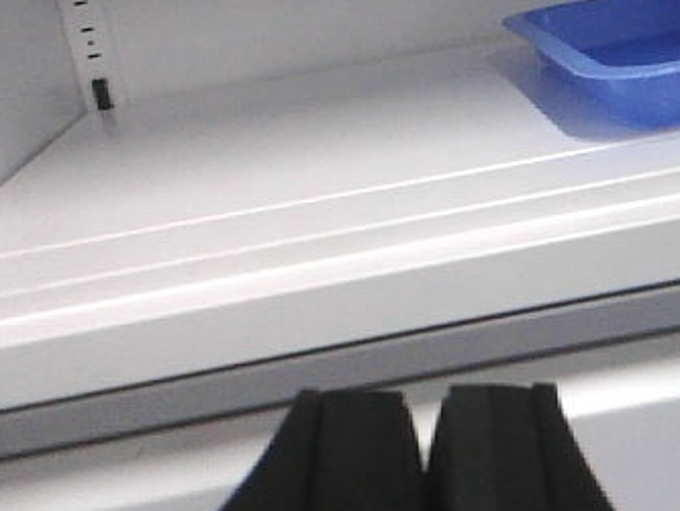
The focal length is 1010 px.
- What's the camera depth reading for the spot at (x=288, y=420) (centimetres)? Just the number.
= 10.9
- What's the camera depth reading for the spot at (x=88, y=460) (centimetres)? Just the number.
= 39.8
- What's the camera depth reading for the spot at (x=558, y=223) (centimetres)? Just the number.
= 38.2
